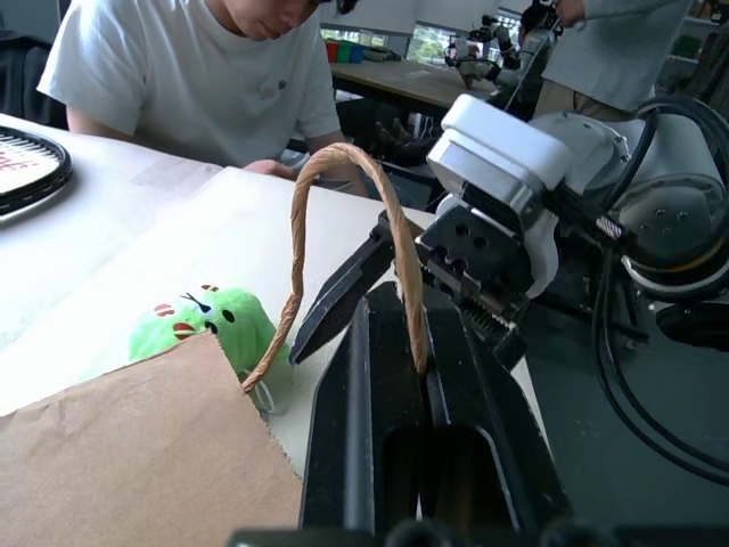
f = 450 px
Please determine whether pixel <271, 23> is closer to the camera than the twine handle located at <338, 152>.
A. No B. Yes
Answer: A
